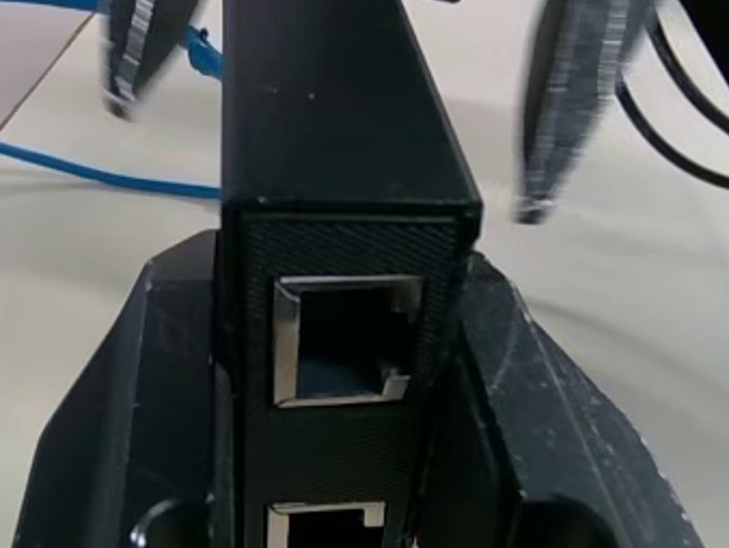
depth of the box at <333, 149>: 7.0 centimetres
viewer distance to the spot at pixel <223, 365>: 7.2 centimetres
farther object (the spot at pixel <20, 154> | the spot at pixel <559, 393>): the spot at pixel <20, 154>
the spot at pixel <559, 393> ↔ the box at <333, 149> distance: 2.7 centimetres
the spot at pixel <378, 497> depth value: 8.0 centimetres
the spot at pixel <410, 380> observed depth: 7.4 centimetres
the spot at pixel <555, 406> camera depth: 7.1 centimetres
